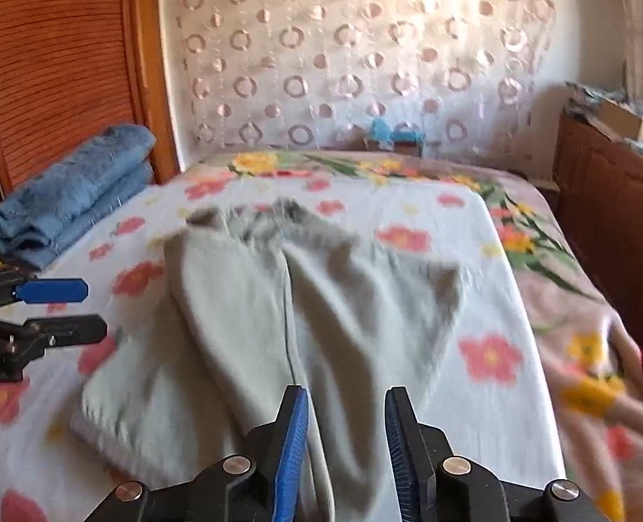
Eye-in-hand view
[request] Hey, which is nearer the camera, the spot at pixel column 407, row 88 or the spot at pixel column 373, row 486?
[reply] the spot at pixel column 373, row 486
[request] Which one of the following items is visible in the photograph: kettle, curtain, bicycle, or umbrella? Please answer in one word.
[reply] Curtain
[request] How far from the camera would you say the pants near column 302, row 305 is, in metres?
[reply] roughly 0.21 m
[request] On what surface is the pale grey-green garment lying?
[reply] The garment is lying on a bed covered with floral-patterned bedding.
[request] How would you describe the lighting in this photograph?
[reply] Bright, natural-looking light
[request] Quick one: depth of the spot at pixel column 357, row 474, in metres?
[reply] roughly 0.13 m
